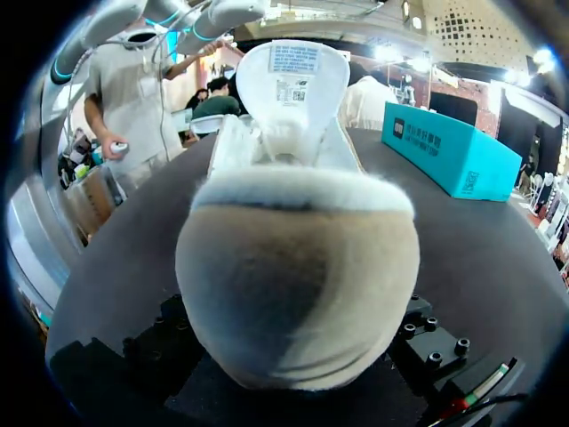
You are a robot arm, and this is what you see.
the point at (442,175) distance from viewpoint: 28.0 cm
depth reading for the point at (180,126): 199.8 cm
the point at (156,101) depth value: 54.9 cm
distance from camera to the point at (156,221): 21.0 cm
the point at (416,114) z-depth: 32.5 cm
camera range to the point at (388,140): 49.0 cm
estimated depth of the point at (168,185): 30.0 cm
